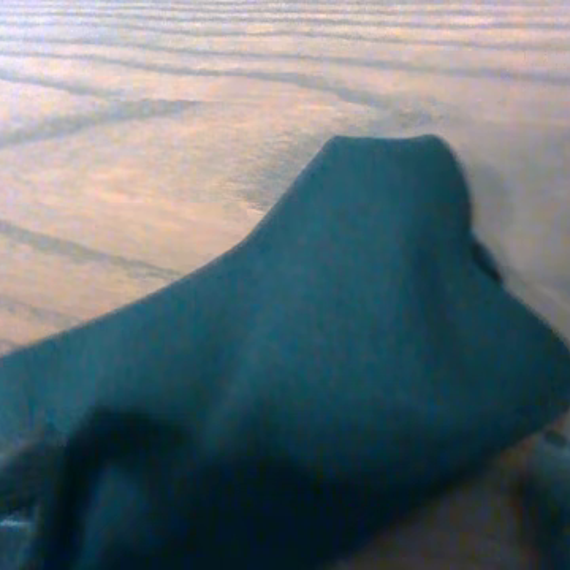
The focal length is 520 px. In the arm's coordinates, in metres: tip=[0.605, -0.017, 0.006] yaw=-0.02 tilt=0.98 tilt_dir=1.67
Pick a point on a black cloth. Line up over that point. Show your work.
Black cloth: at (277, 401)
Spot straight below the gripper: (304, 484)
Offset right in the picture ~ -0.004 m
Offset up in the picture ~ 0.017 m
Picture right, in the arm's axes = (cos(yaw), sin(yaw)) = (cos(-0.02), sin(-0.02)) = (1.000, -0.020)
Picture up, in the arm's axes = (-sin(yaw), cos(yaw)) = (0.020, 1.000)
Move = offset right * picture right + offset up * picture up = -0.004 * (1.000, -0.020) + 0.017 * (0.020, 1.000) = (-0.004, 0.017) m
New position = tip + move = (0.605, -0.017) + (-0.004, 0.017) = (0.601, 0.000) m
Length of the move = sqrt((-0.004)**2 + 0.017**2) = 0.017 m
Lined up already (within 0.02 m)? 0.017 < 0.02, so yes
